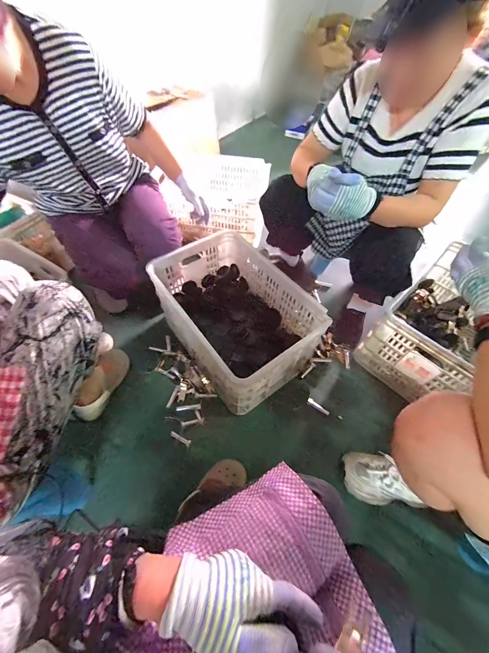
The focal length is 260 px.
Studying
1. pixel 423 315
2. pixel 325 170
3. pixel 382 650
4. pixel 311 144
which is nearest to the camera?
pixel 382 650

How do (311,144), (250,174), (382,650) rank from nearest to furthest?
(382,650) → (311,144) → (250,174)

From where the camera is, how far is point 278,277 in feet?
2.905

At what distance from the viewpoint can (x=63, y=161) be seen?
81.1 cm

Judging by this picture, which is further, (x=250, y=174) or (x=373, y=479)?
(x=250, y=174)

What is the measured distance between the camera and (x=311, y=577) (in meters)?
0.359

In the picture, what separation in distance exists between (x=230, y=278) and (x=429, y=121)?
77.6 centimetres

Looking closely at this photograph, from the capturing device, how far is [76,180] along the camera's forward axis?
2.810ft

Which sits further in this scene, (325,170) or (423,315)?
(423,315)

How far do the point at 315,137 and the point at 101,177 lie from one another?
0.730m

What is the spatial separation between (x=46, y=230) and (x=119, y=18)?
1.233 metres

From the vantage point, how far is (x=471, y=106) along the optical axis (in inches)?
25.08

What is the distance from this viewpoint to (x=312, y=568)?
363mm

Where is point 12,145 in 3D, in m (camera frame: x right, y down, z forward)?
(-0.667, -0.517, 0.746)

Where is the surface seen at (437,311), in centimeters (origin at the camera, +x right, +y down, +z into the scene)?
(78.6, -6.1, 106.0)

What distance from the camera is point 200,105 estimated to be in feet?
5.547

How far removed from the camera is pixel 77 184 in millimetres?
861

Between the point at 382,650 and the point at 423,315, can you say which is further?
the point at 423,315

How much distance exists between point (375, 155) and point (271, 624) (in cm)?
105.8

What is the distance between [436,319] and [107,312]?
4.453 ft

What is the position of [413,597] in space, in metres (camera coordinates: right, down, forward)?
(0.460, 0.735, 0.705)

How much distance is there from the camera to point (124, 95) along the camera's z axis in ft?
2.758

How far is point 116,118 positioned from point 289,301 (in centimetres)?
82.5
